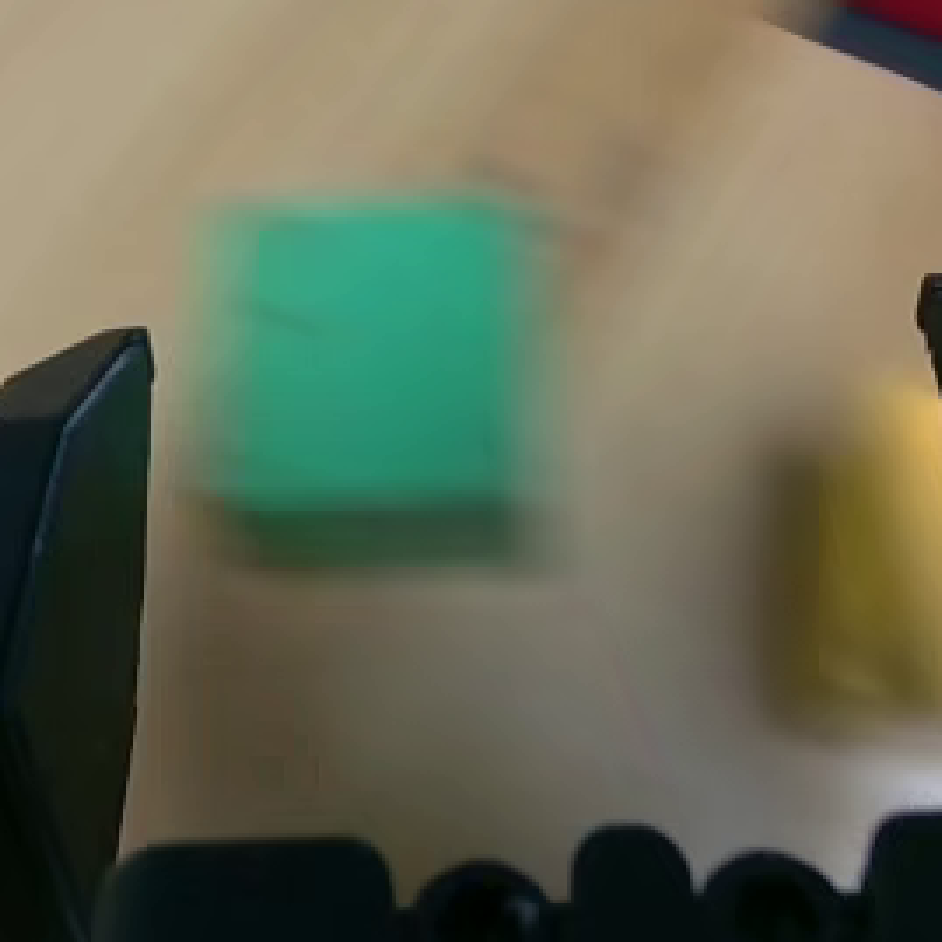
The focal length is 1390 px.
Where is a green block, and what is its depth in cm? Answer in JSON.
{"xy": [376, 320], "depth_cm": 17.3}
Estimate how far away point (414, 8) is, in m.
0.241
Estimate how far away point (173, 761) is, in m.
0.191
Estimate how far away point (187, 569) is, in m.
0.202
